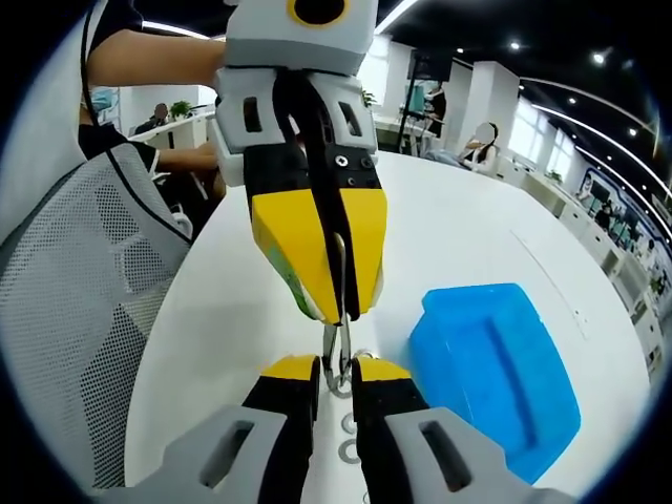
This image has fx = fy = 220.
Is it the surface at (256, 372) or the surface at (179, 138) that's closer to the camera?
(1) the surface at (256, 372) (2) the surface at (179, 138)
1
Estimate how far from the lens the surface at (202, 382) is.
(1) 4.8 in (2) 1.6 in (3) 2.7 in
1
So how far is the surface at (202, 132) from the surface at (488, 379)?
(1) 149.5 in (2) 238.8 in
1
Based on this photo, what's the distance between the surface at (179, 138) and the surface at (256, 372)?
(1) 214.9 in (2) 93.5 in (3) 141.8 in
3
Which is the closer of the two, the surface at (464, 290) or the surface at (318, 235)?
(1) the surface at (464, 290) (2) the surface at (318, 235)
2
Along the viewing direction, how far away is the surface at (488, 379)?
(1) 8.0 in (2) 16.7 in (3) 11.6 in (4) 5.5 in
4
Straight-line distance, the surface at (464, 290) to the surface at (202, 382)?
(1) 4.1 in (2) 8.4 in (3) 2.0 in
2
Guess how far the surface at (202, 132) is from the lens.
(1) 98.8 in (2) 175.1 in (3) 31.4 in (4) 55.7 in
1
